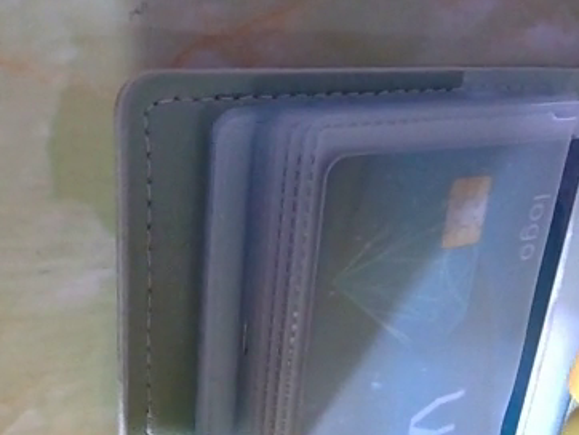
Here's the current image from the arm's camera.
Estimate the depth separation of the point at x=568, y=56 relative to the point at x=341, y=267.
0.033 m
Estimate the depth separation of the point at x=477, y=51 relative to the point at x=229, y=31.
0.024 m
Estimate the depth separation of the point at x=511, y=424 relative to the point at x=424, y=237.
0.034 m
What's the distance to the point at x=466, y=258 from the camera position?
0.101 m
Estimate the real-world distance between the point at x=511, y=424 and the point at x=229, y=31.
0.094 m
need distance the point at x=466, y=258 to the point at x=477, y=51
0.035 m
